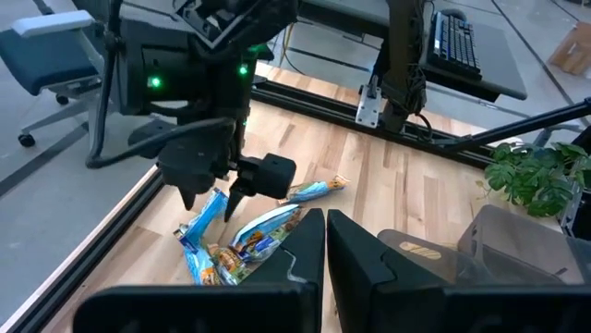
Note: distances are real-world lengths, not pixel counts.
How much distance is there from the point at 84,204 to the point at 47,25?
761 millimetres

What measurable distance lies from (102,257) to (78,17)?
44.37 inches

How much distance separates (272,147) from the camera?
0.609 m

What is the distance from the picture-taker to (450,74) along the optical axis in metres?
0.846

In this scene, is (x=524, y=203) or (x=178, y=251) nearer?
(x=178, y=251)

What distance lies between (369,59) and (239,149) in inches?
115.05

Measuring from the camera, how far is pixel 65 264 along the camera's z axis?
14.95 inches

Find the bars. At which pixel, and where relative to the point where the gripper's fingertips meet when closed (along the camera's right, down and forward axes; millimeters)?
(249, 235), offset (-80, 76, 322)

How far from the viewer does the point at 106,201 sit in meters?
1.414

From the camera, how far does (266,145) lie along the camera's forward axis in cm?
60.8

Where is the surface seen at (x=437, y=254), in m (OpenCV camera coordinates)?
(0.194, 0.119, 0.416)

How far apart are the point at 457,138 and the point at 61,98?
2150mm

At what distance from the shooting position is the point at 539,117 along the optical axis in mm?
578

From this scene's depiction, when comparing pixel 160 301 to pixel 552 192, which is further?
pixel 552 192

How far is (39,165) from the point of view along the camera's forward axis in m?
1.498

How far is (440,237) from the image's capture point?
515 mm

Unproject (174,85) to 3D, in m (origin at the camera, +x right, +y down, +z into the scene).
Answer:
(-0.105, -0.071, 0.251)

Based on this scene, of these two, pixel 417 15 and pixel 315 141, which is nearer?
pixel 417 15
